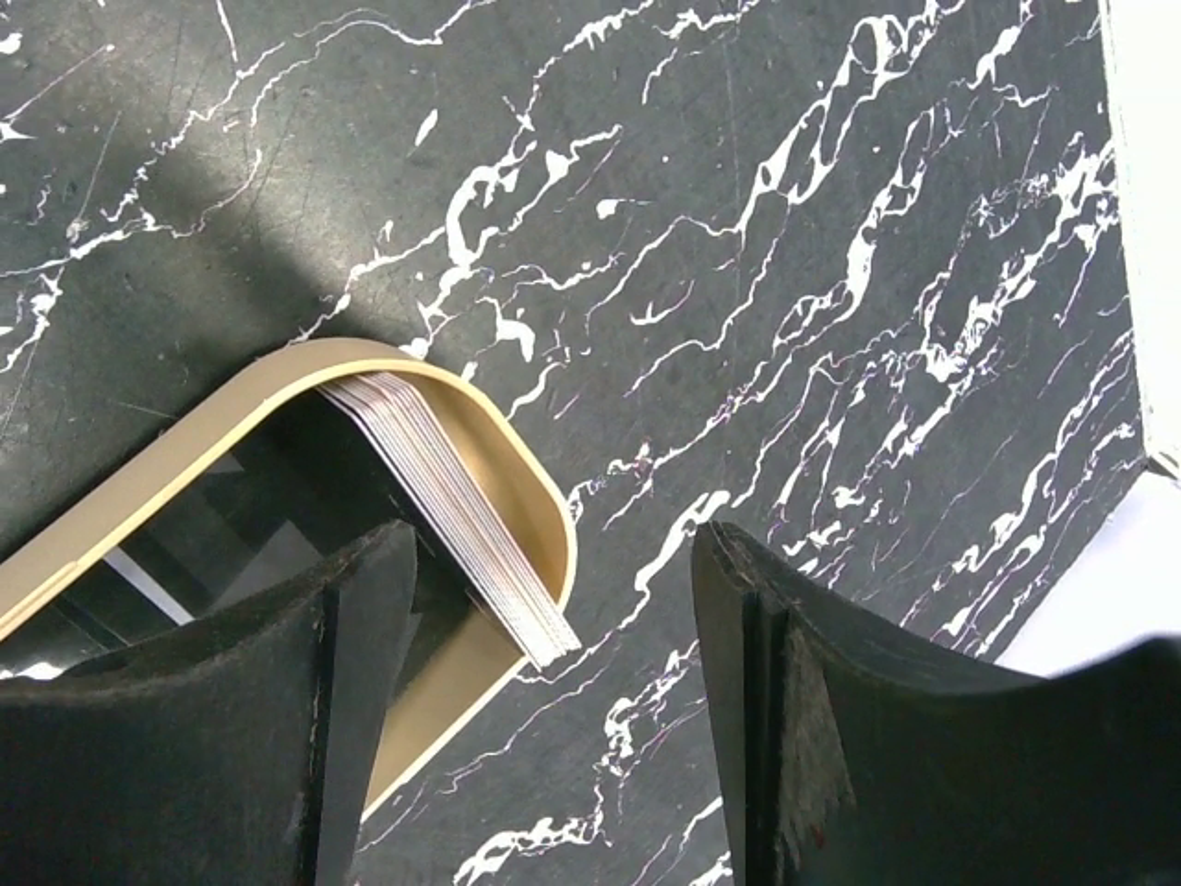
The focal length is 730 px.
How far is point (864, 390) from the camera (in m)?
0.313
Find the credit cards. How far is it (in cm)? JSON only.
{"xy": [453, 499], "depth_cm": 15.7}
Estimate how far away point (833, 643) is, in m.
0.080
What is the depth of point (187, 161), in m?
0.163
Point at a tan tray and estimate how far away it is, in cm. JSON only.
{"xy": [111, 508], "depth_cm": 14.8}
